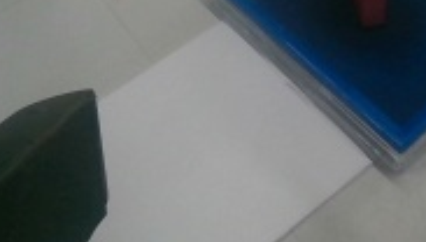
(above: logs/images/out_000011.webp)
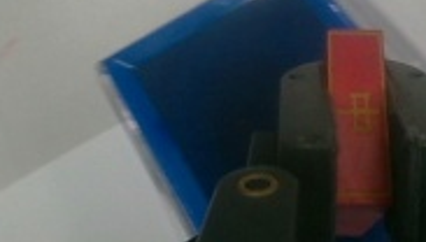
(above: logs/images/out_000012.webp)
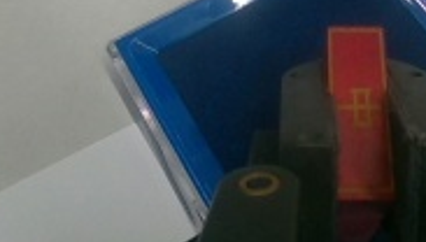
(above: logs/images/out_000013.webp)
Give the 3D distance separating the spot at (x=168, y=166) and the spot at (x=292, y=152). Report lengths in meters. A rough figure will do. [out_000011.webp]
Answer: 0.05 m
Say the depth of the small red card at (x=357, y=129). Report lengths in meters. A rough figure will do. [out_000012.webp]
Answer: 0.09 m
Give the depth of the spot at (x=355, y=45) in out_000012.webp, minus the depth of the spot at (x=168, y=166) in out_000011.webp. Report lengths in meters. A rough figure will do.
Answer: -0.13 m
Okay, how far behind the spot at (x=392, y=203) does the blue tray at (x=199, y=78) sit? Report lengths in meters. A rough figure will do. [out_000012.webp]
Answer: 0.10 m
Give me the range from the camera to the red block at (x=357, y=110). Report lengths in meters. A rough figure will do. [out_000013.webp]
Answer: 0.09 m
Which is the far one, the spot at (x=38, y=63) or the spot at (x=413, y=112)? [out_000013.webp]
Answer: the spot at (x=38, y=63)
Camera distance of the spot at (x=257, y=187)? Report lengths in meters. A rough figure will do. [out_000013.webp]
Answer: 0.07 m
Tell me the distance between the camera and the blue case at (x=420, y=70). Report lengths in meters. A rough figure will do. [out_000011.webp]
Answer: 0.19 m
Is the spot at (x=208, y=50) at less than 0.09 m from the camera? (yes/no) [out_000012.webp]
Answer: no
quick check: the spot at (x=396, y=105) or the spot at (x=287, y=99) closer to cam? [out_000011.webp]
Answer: the spot at (x=396, y=105)
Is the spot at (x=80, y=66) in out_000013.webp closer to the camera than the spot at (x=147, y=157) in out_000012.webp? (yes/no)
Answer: yes
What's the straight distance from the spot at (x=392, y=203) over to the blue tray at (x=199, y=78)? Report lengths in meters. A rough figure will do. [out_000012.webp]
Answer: 0.11 m
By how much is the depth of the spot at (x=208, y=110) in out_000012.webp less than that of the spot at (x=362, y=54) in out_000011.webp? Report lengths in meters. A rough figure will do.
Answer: 0.03 m
